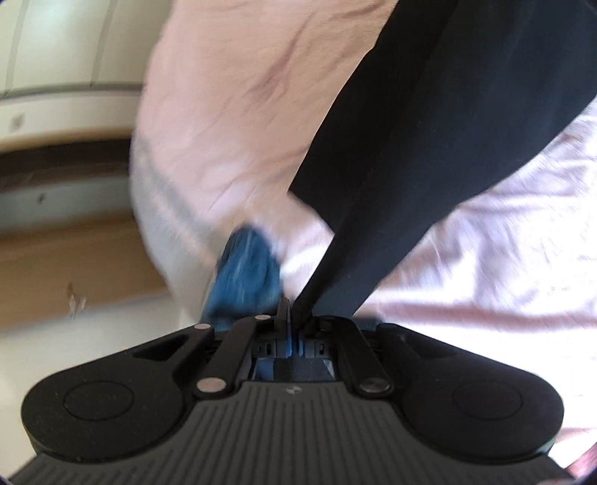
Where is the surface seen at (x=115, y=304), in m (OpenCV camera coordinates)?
(-1.211, 0.384, 1.464)

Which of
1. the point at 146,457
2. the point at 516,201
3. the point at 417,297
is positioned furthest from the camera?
the point at 417,297

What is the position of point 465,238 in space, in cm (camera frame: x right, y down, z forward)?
(17.8, -0.8, 26.6)

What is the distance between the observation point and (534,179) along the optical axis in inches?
7.81

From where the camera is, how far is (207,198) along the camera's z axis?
1.795 ft

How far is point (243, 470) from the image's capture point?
37 millimetres

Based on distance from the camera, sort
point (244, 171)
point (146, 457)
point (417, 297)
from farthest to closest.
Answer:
point (244, 171)
point (417, 297)
point (146, 457)

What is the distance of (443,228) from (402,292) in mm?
95

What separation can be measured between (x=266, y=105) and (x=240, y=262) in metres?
0.26

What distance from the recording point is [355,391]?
6.2 centimetres

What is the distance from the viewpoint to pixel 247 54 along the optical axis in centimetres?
40.6

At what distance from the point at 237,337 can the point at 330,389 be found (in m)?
0.04

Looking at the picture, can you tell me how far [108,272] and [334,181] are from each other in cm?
193.5

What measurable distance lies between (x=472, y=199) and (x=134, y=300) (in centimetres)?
187.9

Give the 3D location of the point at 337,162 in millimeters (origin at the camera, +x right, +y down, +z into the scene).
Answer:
(46, -112, 359)

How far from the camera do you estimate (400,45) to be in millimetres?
256

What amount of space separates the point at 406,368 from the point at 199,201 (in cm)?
57.6

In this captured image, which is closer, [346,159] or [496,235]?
[496,235]

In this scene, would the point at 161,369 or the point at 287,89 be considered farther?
the point at 287,89

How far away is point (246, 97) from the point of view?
1.399ft

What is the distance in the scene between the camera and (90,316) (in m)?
1.31

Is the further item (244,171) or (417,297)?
(244,171)

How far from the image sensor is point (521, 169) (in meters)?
0.21
